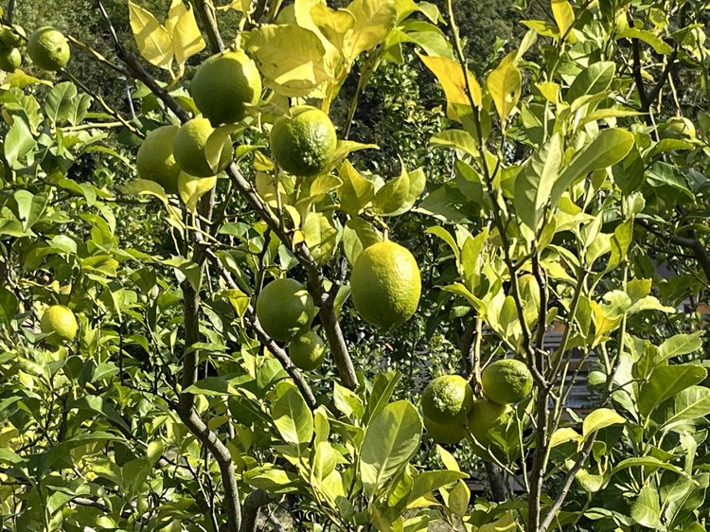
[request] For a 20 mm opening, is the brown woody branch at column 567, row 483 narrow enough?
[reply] yes
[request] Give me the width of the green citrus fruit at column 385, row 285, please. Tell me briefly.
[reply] Around 60 mm, I'd say.
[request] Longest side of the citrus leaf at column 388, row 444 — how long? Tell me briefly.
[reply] It's about 85 mm long.
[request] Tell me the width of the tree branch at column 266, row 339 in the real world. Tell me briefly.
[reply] I'd say 9 mm.
